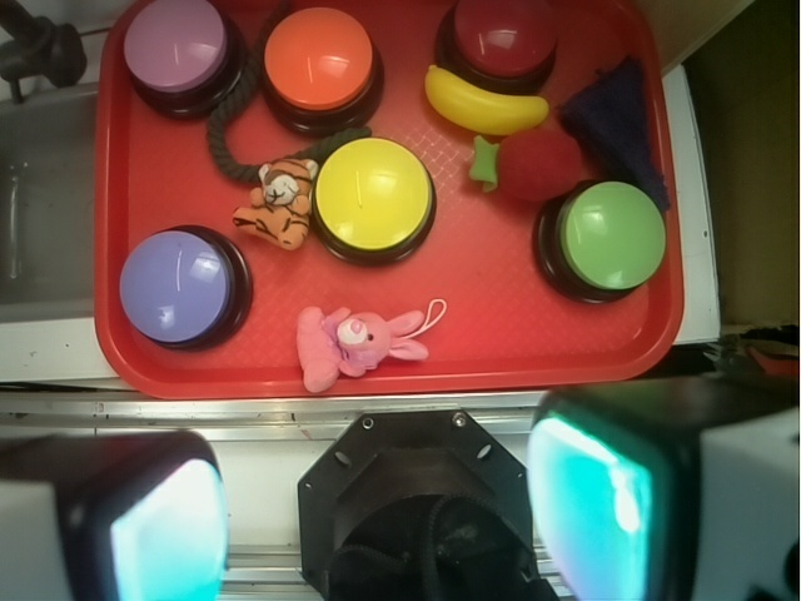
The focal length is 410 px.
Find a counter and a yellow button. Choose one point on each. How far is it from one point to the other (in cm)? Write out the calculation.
Counter: pixel (269, 492), depth: about 28.2 cm
Yellow button: pixel (372, 195), depth: about 26.0 cm
Gap in the image plane: about 21.1 cm
Depth gap = 28.2 - 26.0 = 2.2 cm
Straight-line distance = sqrt(gap in the image plane^2 + depth gap^2) = sqrt(21.1^2 + 2.2^2) = 21.2 cm
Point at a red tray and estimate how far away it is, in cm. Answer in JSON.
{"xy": [188, 376], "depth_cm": 28.4}
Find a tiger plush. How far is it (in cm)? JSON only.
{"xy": [280, 202], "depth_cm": 26.3}
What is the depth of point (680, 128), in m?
0.303
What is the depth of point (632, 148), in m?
0.282
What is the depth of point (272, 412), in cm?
28.1
